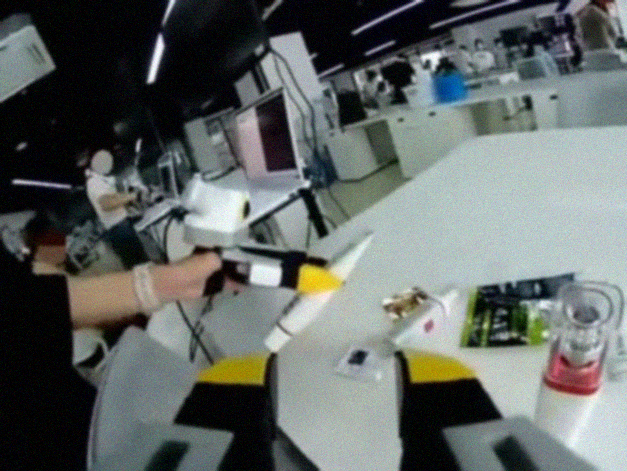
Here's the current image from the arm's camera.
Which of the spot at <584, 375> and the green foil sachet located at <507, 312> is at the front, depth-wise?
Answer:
The spot at <584, 375>.
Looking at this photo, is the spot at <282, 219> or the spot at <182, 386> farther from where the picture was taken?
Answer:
The spot at <282, 219>.
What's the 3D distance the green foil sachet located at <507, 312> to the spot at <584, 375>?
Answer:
0.23 meters.
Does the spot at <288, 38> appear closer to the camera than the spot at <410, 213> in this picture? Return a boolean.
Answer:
False
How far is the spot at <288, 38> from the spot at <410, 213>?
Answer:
4.42 meters.
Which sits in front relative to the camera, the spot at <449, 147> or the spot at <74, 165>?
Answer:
The spot at <449, 147>.
